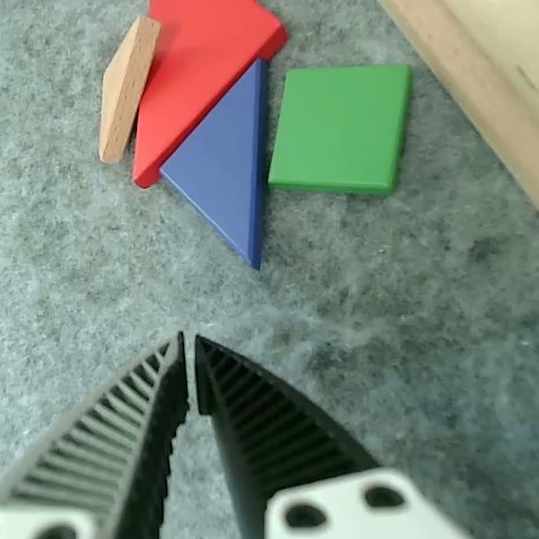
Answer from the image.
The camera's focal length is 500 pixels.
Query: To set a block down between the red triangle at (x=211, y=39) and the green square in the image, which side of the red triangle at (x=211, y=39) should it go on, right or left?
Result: Right.
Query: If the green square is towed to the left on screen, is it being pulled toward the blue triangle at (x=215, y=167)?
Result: Yes.
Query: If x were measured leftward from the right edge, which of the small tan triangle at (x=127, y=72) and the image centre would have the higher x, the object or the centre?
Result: The object.
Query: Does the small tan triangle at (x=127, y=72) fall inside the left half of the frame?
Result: Yes.
